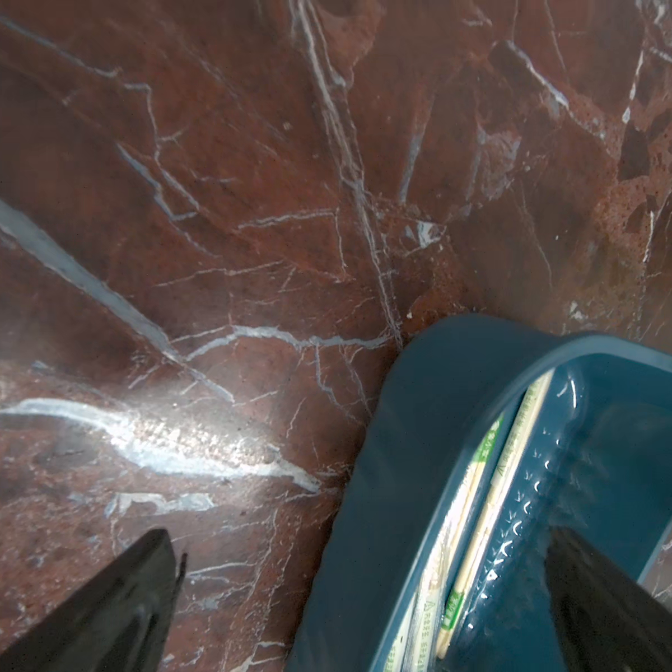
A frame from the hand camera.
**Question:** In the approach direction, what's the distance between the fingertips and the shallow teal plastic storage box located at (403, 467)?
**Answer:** approximately 4.0cm

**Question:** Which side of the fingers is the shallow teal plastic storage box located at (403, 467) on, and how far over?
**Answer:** 1.7cm to the right

